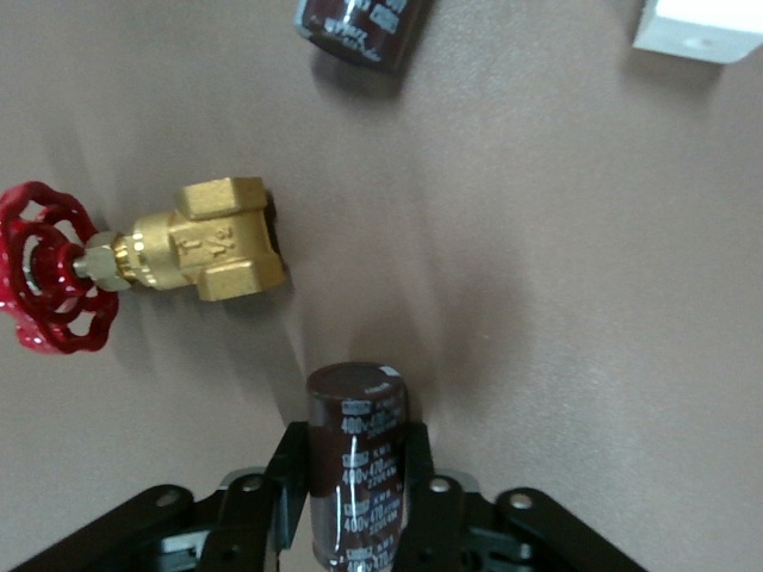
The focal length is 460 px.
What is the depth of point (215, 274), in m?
0.130
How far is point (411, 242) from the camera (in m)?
0.147
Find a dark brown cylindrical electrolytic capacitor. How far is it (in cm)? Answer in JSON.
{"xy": [366, 32], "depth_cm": 11.3}
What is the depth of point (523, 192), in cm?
13.9
